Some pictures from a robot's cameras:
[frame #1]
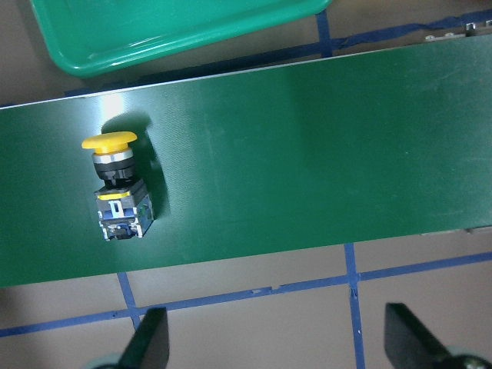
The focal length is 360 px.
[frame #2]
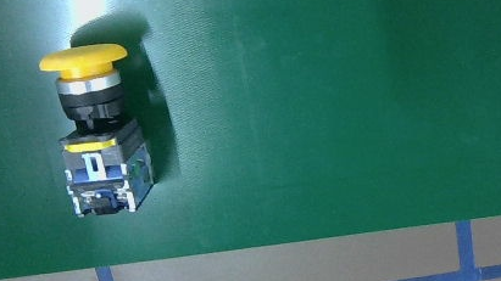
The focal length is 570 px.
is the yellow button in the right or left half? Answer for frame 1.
left
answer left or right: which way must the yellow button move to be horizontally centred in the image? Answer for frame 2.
right
